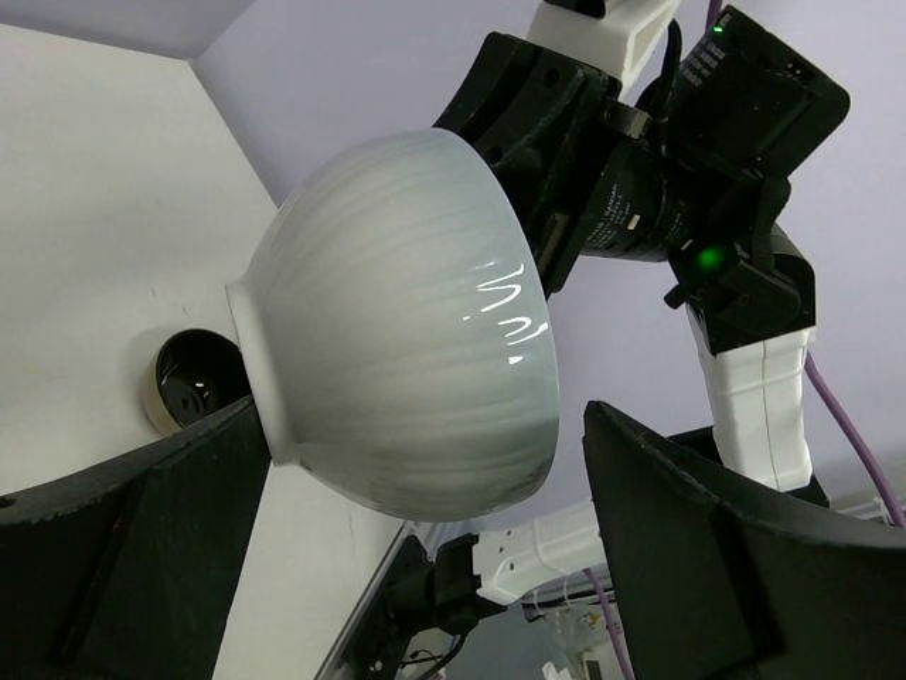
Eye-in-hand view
Query: Where in the image can you see a white bowl?
Result: <398, 342>
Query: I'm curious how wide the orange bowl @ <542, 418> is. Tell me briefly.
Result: I can't find the orange bowl in this picture.
